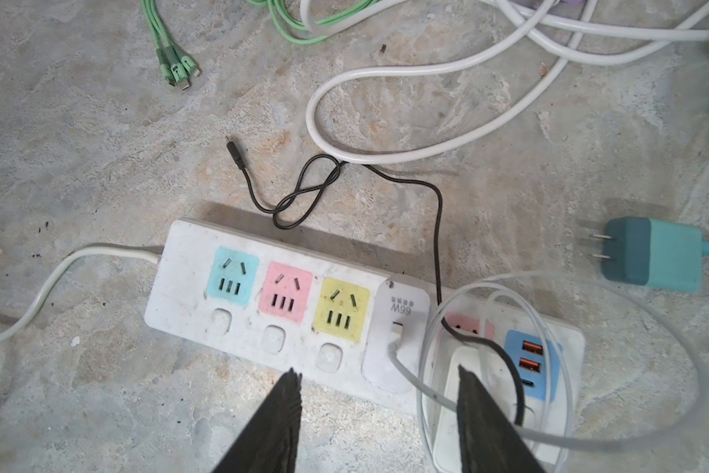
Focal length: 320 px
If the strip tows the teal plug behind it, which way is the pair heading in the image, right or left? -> left
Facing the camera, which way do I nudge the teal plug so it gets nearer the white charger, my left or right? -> right
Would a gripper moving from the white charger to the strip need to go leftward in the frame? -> yes
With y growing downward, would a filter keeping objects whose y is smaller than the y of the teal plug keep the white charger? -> no
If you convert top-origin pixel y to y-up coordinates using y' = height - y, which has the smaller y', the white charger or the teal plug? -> the white charger
